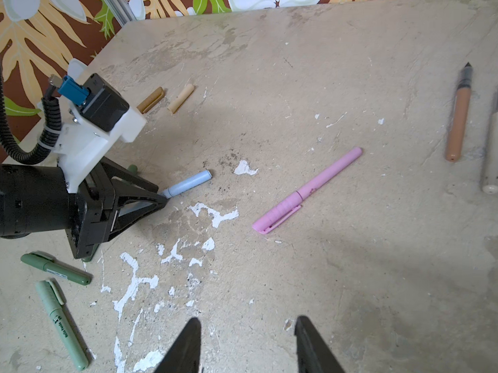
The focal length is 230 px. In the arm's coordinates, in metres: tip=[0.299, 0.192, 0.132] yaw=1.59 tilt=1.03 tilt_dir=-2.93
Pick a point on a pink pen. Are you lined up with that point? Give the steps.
Pink pen: pixel (290, 205)
Where the gripper would land if lowered vertically: (287, 337)
Gap right in the picture ≈ 0.016 m
Gap up in the picture ≈ 0.110 m
Picture right, in the arm's axes = (cos(yaw), sin(yaw)) = (cos(1.59), sin(1.59)) = (-0.019, 1.000)
Picture up, in the arm's axes = (-sin(yaw), cos(yaw)) = (-1.000, -0.019)
Move = gap right × picture right + gap up × picture up = 0.016 × (-0.019, 1.000) + 0.110 × (-1.000, -0.019) = (-0.110, 0.014) m
Goal = tip + move = (0.299, 0.192) + (-0.110, 0.014) = (0.189, 0.206) m
Length of the move = √((-0.110)² + 0.014²) = 0.111 m
Lined up (within 0.02 m)? 0.111 ≥ 0.02, so no
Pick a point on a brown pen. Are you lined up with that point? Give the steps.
Brown pen: pixel (463, 94)
Where the gripper would land if lowered vertically: (287, 337)
Gap right in the picture ≈ 0.199 m
Gap up in the picture ≈ 0.197 m
Picture right, in the arm's axes = (cos(yaw), sin(yaw)) = (cos(1.59), sin(1.59)) = (-0.019, 1.000)
Picture up, in the arm's axes = (-sin(yaw), cos(yaw)) = (-1.000, -0.019)
Move = gap right × picture right + gap up × picture up = 0.199 × (-0.019, 1.000) + 0.197 × (-1.000, -0.019) = (-0.201, 0.195) m
Goal = tip + move = (0.299, 0.192) + (-0.201, 0.195) = (0.098, 0.387) m
Length of the move = √((-0.201)² + 0.195²) = 0.280 m
Lined up (within 0.02 m)? 0.280 ≥ 0.02, so no
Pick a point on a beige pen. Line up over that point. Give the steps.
Beige pen: pixel (497, 141)
Where the gripper would land if lowered vertically: (287, 337)
Gap right in the picture ≈ 0.201 m
Gap up in the picture ≈ 0.139 m
Picture right, in the arm's axes = (cos(yaw), sin(yaw)) = (cos(1.59), sin(1.59)) = (-0.019, 1.000)
Picture up, in the arm's axes = (-sin(yaw), cos(yaw)) = (-1.000, -0.019)
Move = gap right × picture right + gap up × picture up = 0.201 × (-0.019, 1.000) + 0.139 × (-1.000, -0.019) = (-0.143, 0.198) m
Goal = tip + move = (0.299, 0.192) + (-0.143, 0.198) = (0.156, 0.390) m
Length of the move = √((-0.143)² + 0.198²) = 0.244 m
Already lined up (within 0.02 m)? 0.244 ≥ 0.02, so no
